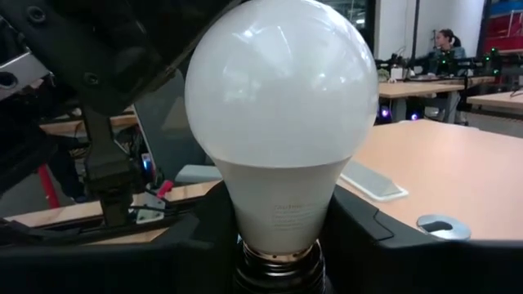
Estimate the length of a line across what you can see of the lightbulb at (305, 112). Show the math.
True size ~ 5.0 cm
Endpoints: (211, 157), (376, 79)
Apparent size = sqrt((376 - 211)**2 + (157 - 79)**2) = 183 px
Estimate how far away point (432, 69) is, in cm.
326.0
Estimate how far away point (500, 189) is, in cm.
57.8
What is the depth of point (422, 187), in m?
0.608
